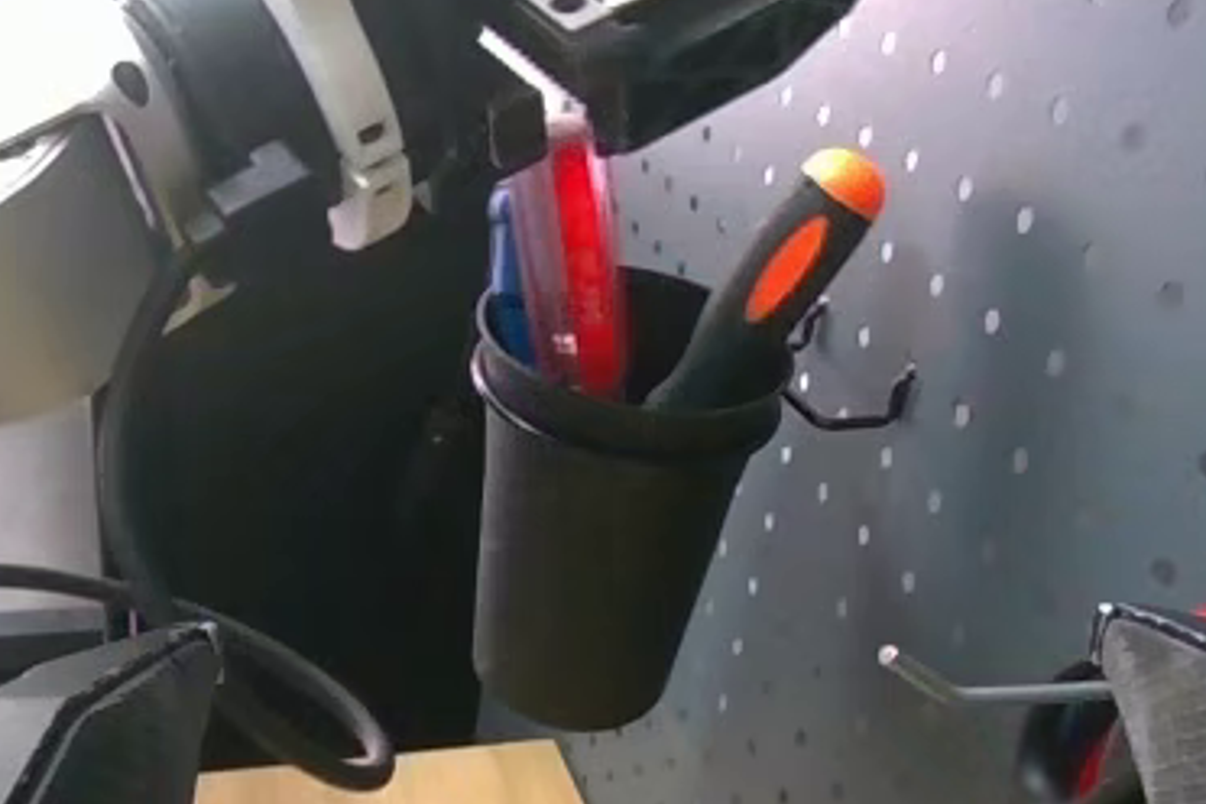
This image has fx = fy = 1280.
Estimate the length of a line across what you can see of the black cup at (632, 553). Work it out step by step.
Actual size ≈ 12.8 cm
Edges: (632, 270), (632, 718)
Size in pixels = 718 − 270 = 448 px
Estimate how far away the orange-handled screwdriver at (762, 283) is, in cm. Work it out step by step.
Actual size ≈ 2.0 cm
Edges: (736, 267), (805, 311)
Size in pixels = √((805 − 736)² + (311 − 267)²) = 82 px
Distance from the camera = focal length × actual size ÷ size in pixels = 1280 × 2.0 ÷ 82 = 31.2 cm
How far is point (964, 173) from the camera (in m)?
0.300
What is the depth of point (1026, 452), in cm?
28.4
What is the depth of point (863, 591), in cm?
34.9
